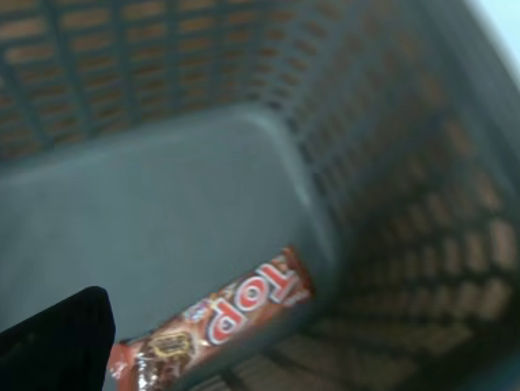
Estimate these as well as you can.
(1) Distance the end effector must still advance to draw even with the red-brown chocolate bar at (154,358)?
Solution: 17.1 centimetres
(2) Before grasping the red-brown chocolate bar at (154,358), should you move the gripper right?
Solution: Nope
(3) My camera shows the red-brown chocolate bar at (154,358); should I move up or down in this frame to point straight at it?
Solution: Down
